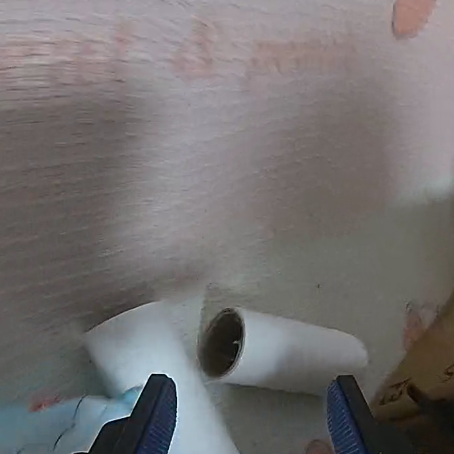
Prompt: If a visual-servo error is the cardboard core's pixel position minus the white roll's, does the x part of that error point right or left?
(1) left
(2) right
Response: (2) right

Prompt: After a horizontal mirror of the image, is the cardboard core found to the left or right of the white roll?
(1) left
(2) right
Response: (1) left

Prompt: Pushing a blind up over this picture from the bottom, which disappears first: the cardboard core or the white roll?
(1) the white roll
(2) the cardboard core
Response: (1) the white roll

Prompt: Treating the picture as a map oriented with north at the top, which is further south: the cardboard core or the white roll?
(1) the cardboard core
(2) the white roll
Response: (2) the white roll

Prompt: Measuring sideways from the crumpled blue-and-white plastic bag at [50, 425], which edge of the frame, right or left, could a ruler reach only in the longest distance?
(1) left
(2) right
Response: (2) right

